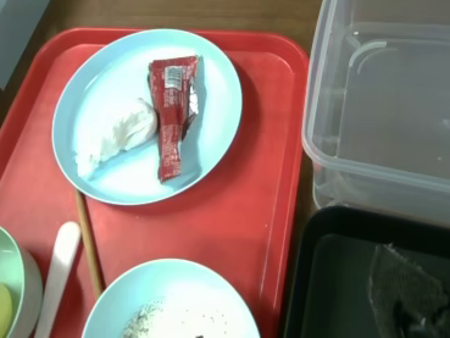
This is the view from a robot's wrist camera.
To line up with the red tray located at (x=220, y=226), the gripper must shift right.
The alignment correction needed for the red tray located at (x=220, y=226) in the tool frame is 3.2 centimeters right and 14.2 centimeters down.
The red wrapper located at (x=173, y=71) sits 30.5 centimeters from the gripper's fingertips.
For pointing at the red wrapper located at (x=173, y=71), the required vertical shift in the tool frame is down.
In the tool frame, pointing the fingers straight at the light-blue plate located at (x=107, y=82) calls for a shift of 7.7 centimeters left and 6.7 centimeters down.
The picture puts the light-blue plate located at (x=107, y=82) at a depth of 41.4 centimeters.
